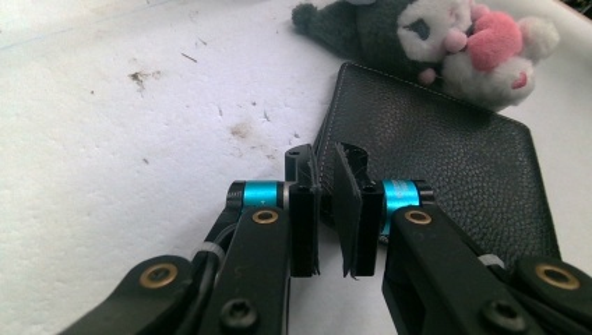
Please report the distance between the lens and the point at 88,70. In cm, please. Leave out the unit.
12.7
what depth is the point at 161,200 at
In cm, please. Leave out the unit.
10.7
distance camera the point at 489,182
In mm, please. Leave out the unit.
139
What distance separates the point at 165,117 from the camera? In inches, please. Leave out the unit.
4.9
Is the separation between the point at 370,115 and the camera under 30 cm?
yes
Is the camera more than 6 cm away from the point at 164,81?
yes
